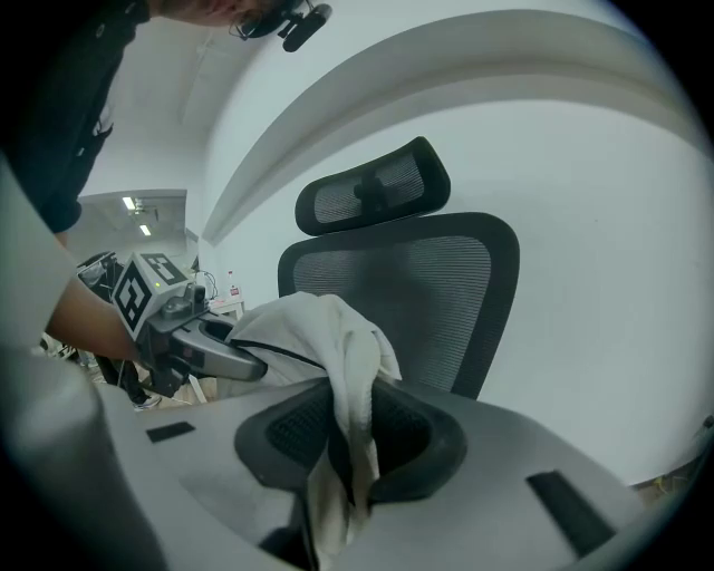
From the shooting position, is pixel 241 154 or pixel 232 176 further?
pixel 232 176

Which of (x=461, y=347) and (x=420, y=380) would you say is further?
(x=420, y=380)

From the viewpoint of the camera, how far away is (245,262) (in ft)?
3.155

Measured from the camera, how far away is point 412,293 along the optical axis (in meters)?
0.296

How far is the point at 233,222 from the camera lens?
1047 millimetres

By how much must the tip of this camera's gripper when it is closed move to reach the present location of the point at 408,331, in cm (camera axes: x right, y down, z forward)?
(10.4, 3.1, 19.8)

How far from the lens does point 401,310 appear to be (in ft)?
1.022

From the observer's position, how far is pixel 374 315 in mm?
349

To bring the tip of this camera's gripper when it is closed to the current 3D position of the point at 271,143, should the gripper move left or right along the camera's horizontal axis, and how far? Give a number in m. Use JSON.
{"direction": "left", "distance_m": 0.331}

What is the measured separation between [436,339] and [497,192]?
1.022 ft

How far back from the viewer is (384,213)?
12.64 inches

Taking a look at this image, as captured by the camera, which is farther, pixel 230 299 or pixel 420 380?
pixel 230 299

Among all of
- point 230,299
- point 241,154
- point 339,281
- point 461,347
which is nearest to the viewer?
point 461,347

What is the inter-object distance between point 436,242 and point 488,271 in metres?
0.093

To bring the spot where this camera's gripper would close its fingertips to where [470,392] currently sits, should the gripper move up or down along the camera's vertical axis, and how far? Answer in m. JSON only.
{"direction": "down", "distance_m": 0.133}

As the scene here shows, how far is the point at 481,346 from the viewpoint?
225 millimetres

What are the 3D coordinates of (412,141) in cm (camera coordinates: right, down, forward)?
(10.4, -27.9, 25.2)

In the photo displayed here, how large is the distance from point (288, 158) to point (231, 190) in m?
0.461

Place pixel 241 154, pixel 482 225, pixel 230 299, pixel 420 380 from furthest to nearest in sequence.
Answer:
pixel 230 299, pixel 241 154, pixel 420 380, pixel 482 225

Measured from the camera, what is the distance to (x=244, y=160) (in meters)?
0.560

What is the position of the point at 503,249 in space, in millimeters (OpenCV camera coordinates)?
(207, -54, 192)

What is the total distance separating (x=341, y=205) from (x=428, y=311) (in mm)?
304

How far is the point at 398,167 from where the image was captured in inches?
11.17

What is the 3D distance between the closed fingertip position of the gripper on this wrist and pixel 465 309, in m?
0.223

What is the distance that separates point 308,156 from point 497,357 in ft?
2.762

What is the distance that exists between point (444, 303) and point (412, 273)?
76mm

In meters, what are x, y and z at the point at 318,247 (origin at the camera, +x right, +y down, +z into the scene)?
(-0.099, -0.103, 0.413)
